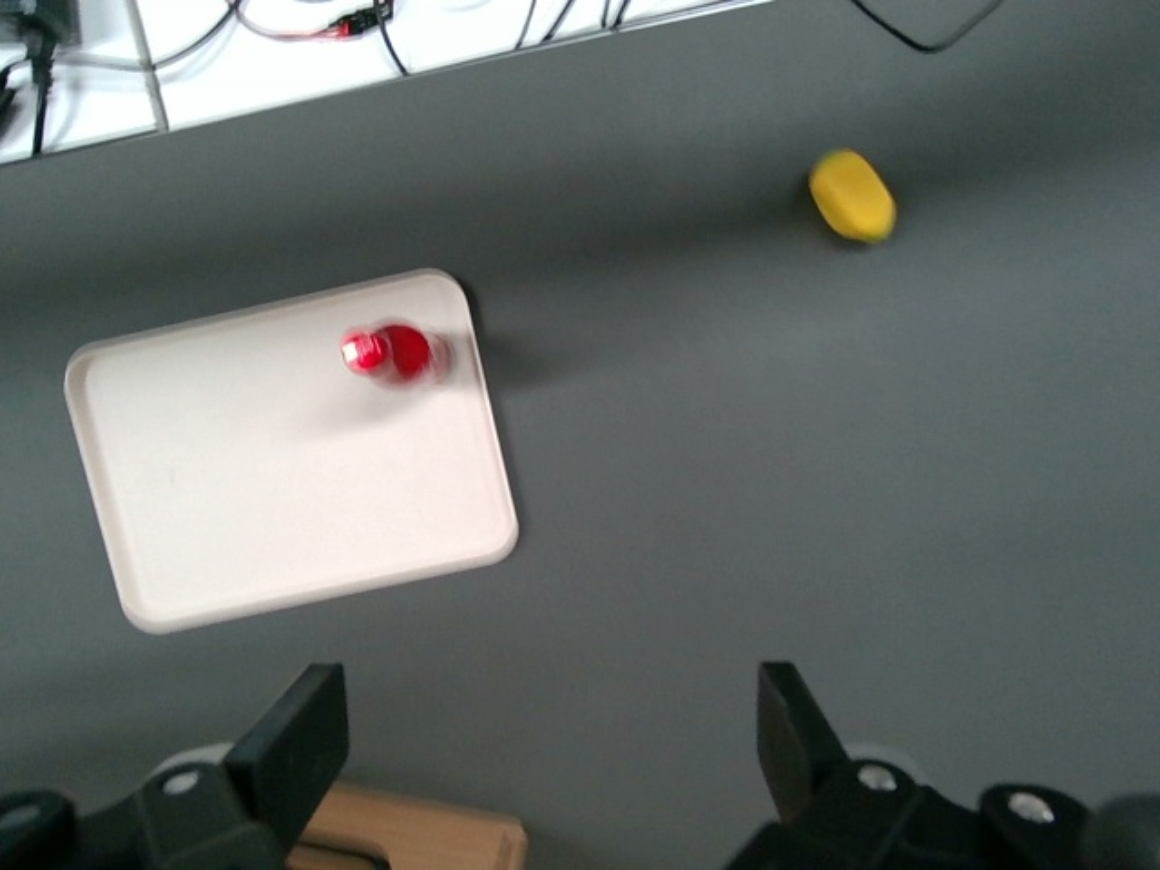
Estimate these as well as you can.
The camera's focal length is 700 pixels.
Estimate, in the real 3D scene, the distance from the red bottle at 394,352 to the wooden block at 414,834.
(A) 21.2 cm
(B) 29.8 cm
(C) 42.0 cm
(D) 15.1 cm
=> (C)
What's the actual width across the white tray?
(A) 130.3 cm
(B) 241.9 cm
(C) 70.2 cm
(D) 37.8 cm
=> (D)
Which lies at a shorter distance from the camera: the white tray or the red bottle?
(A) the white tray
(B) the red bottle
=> (B)
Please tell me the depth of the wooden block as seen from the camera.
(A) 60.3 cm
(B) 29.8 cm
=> (A)
